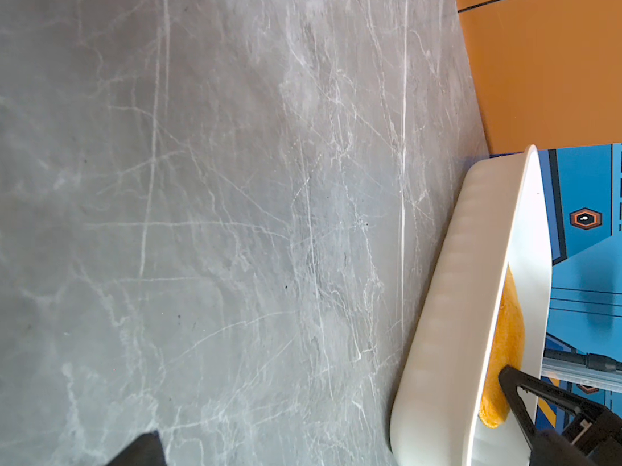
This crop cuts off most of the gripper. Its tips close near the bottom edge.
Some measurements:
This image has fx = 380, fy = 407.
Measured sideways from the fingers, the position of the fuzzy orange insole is 148 millimeters to the right.
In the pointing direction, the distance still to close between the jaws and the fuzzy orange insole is 215 millimeters.
